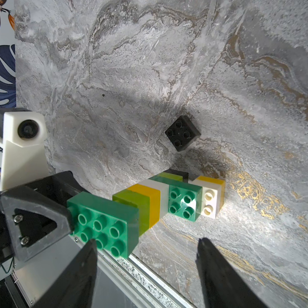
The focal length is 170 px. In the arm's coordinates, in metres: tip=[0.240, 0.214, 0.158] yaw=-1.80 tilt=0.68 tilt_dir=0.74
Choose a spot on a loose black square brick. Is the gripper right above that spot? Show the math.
Loose black square brick: pixel (183, 132)
Going straight down, the gripper lands at: (208, 190)
Gap right in the picture: about -0.036 m
Gap up in the picture: about 0.058 m
Picture right, in the arm's axes = (cos(yaw), sin(yaw)) = (cos(-1.80), sin(-1.80)) = (-0.227, -0.974)
Picture up, in the arm's axes = (-sin(yaw), cos(yaw)) = (0.974, -0.227)
Move = gap right * picture right + gap up * picture up = -0.036 * (-0.227, -0.974) + 0.058 * (0.974, -0.227) = (0.065, 0.022) m
Target = tip + move = (0.240, 0.214) + (0.065, 0.022) = (0.305, 0.236) m
Distance to move = sqrt(0.065^2 + 0.022^2) = 0.069 m
Lined up (within 0.02 m)? 0.069 >= 0.02, so no
